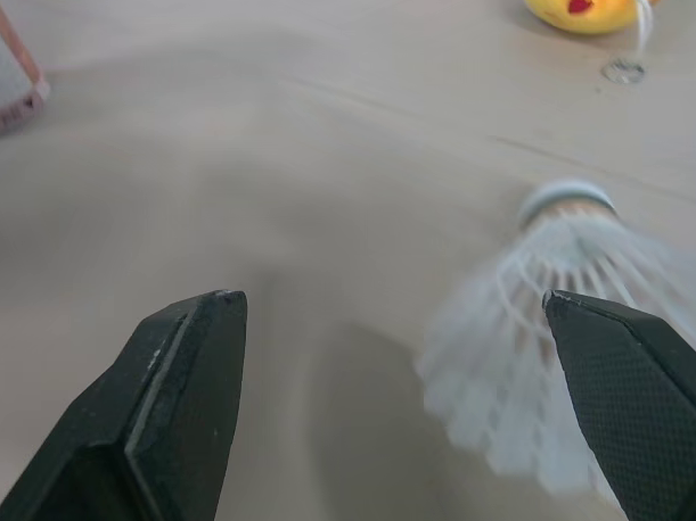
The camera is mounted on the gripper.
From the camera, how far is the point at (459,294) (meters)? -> Approximately 0.127m.
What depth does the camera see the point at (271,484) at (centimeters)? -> 9.5cm.
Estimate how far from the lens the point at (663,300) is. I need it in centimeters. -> Somewhere near 12.0cm.
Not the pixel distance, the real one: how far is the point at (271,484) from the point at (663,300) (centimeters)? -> They're about 11.2cm apart.
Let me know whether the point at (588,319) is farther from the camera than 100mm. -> No.
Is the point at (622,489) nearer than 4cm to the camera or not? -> No.
